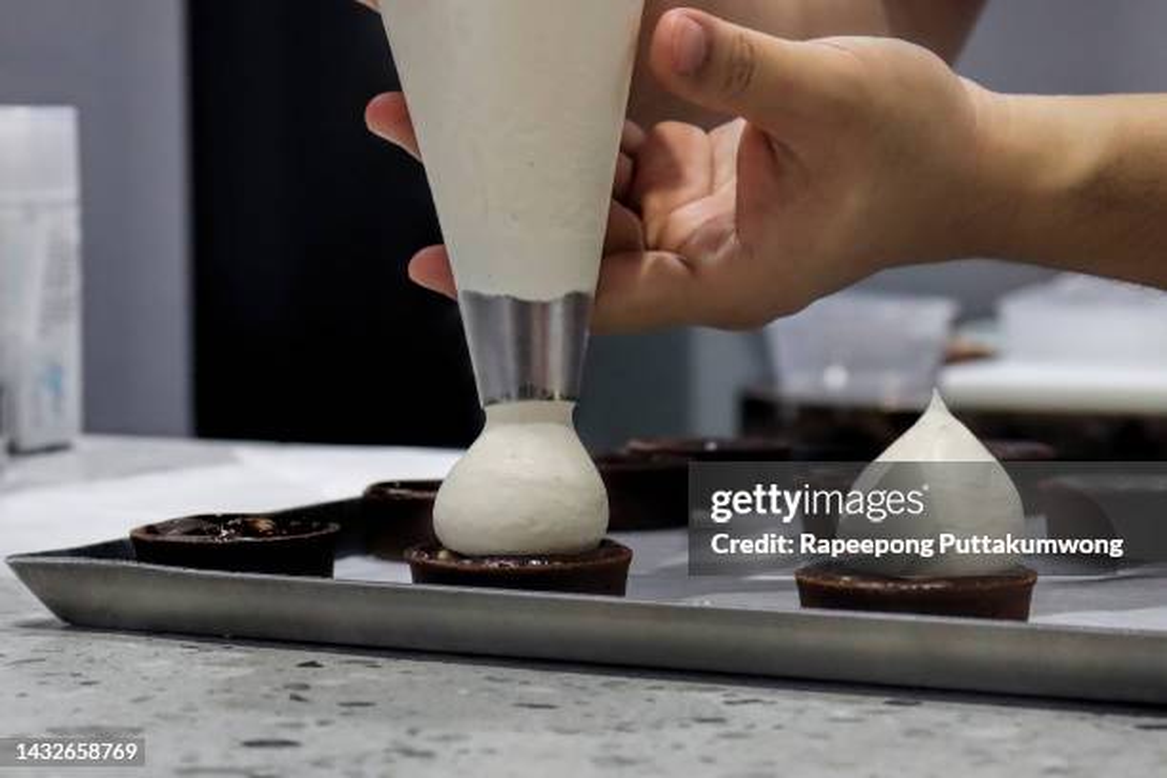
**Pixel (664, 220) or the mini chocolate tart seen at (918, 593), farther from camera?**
pixel (664, 220)

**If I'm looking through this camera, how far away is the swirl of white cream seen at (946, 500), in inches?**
about 32.6 inches

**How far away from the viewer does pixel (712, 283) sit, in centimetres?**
about 96.3 centimetres

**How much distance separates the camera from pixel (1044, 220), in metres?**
about 1.005 metres

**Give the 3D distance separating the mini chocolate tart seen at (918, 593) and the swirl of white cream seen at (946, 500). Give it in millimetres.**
about 50 millimetres

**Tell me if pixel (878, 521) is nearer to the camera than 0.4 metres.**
no

